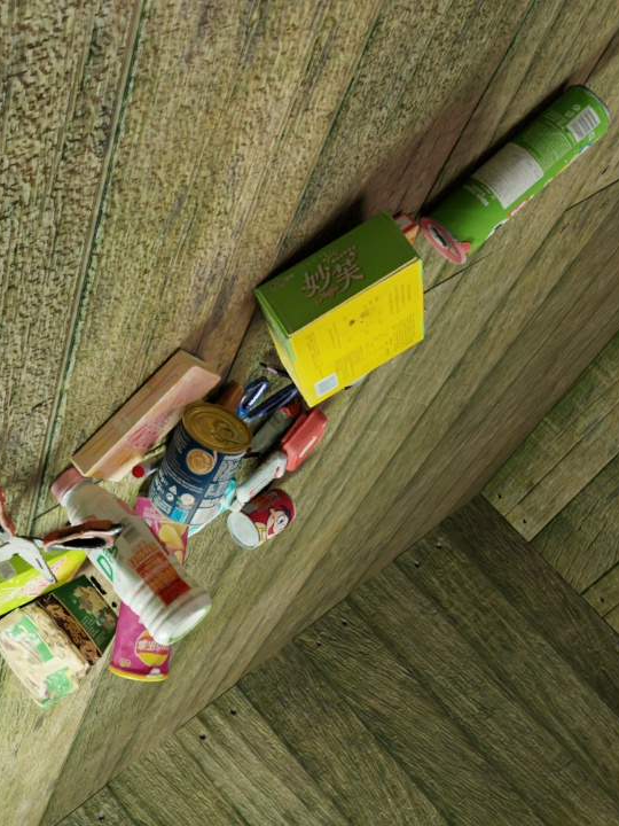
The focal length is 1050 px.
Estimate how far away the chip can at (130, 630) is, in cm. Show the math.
Edges: (146, 496), (118, 676)
True size across the view ≈ 21.6 cm
Size in the image = sqrt((146 - 118)^2 + (676 - 496)^2) = 182 px
Depth = focal length * true size / size in the image = 1050 * 21.6 / 182 = 124.6 cm
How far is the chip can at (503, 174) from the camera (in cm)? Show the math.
Edges: (434, 247), (599, 98)
True size across the view ≈ 25.6 cm
Size in the image = sqrt((599 - 434)^2 + (247 - 98)^2) = 222 px
Depth = focal length * true size / size in the image = 1050 * 25.6 / 222 = 121.1 cm
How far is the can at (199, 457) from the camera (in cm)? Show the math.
Edges: (224, 407), (171, 520)
True size across the view ≈ 12.9 cm
Size in the image = sqrt((224 - 171)^2 + (520 - 407)^2) = 125 px
Depth = focal length * true size / size in the image = 1050 * 12.9 / 125 = 108.4 cm
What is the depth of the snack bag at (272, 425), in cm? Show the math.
Edges: (299, 398), (250, 454)
True size across the view ≈ 9.9 cm
Size in the image = sqrt((299 - 250)^2 + (454 - 398)^2) = 74 px
Depth = focal length * true size / size in the image = 1050 * 9.9 / 74 = 140.5 cm
